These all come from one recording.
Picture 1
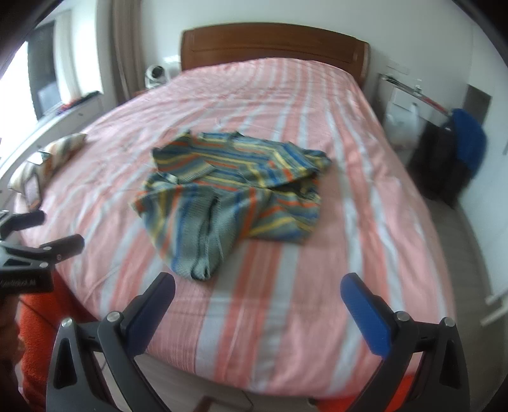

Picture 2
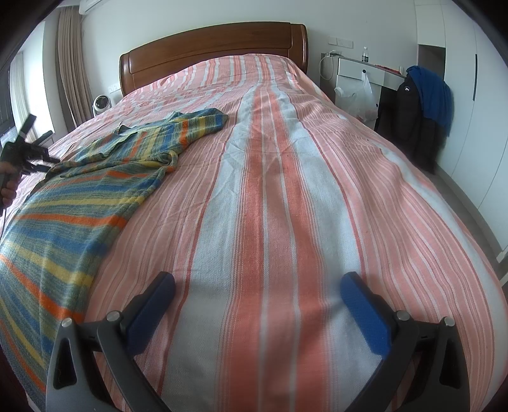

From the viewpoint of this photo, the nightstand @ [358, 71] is 98.5cm away.
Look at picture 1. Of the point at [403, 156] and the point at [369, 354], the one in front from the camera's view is the point at [369, 354].
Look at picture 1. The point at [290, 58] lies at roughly 116.8cm from the camera.
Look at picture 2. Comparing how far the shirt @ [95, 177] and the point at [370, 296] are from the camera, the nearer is the point at [370, 296].
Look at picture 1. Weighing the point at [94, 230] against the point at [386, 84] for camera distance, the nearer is the point at [94, 230].
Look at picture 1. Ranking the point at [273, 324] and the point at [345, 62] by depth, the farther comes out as the point at [345, 62].
